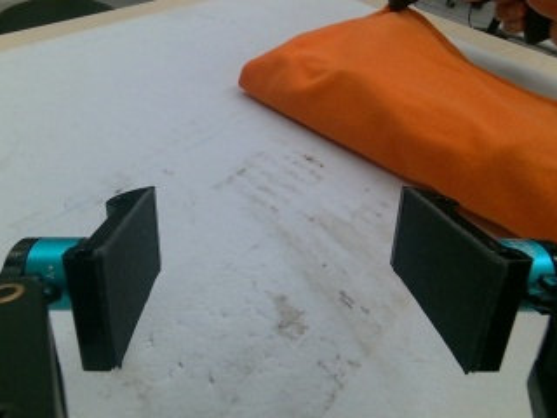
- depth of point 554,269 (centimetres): 8
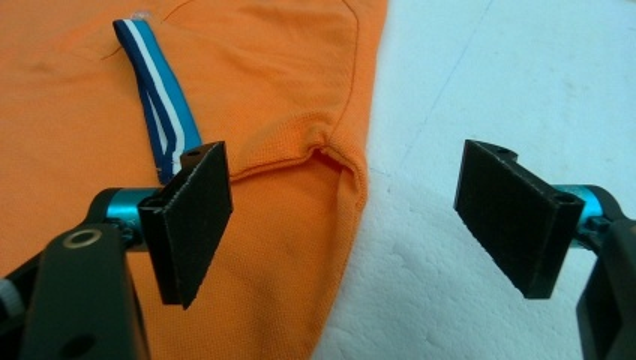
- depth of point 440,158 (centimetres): 15
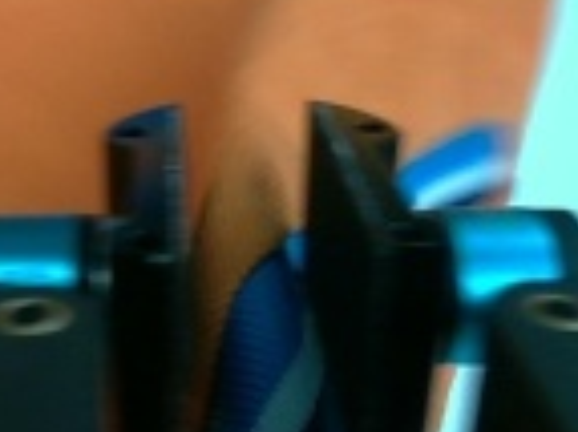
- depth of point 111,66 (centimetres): 19
